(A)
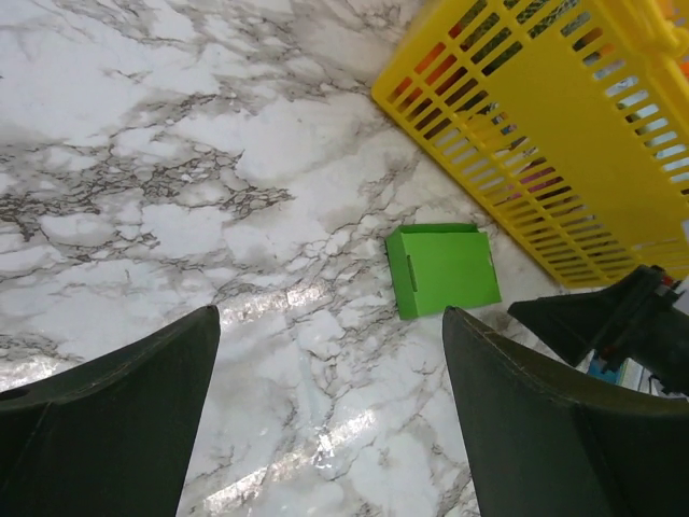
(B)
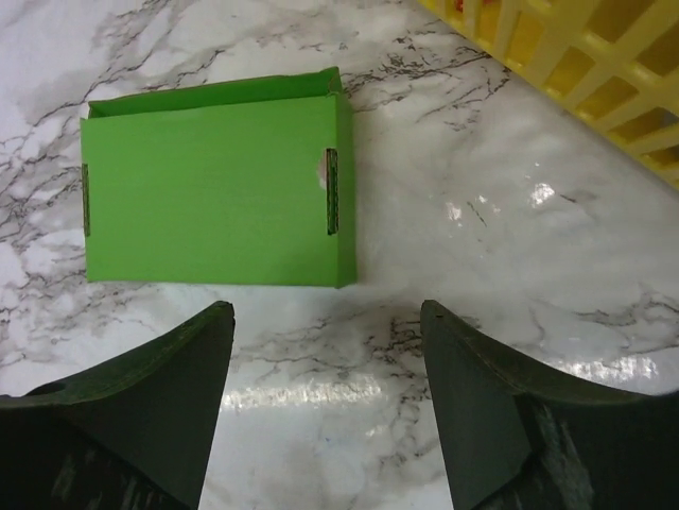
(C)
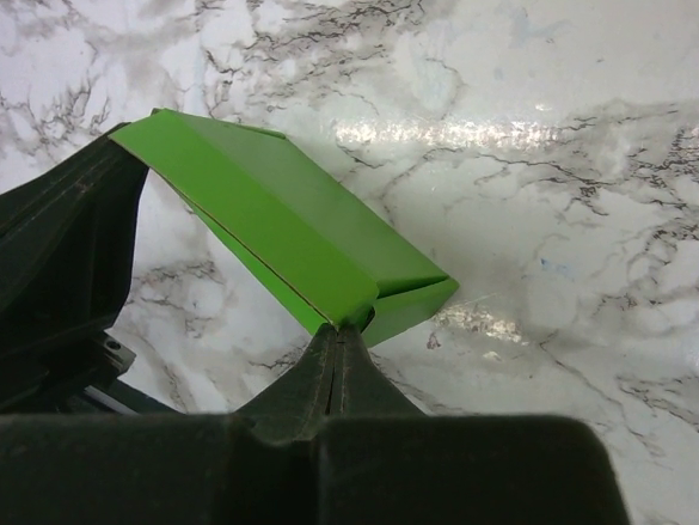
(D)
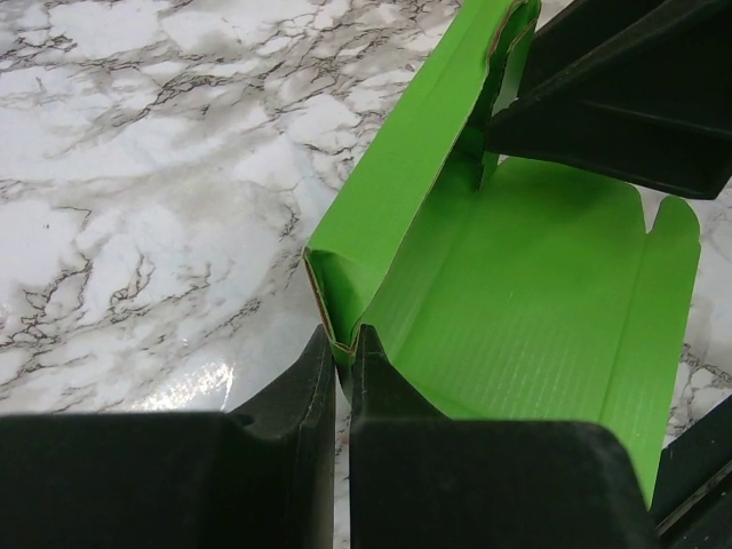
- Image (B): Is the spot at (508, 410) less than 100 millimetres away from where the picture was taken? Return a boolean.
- true
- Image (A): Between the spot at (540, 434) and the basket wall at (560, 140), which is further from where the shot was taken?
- the basket wall at (560, 140)
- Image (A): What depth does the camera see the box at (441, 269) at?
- around 414 millimetres
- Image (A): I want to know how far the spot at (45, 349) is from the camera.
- around 244 millimetres
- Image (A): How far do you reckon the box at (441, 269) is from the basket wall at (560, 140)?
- around 164 millimetres
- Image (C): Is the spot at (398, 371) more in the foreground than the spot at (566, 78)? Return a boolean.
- false
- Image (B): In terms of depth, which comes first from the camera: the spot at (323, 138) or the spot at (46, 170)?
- the spot at (323, 138)
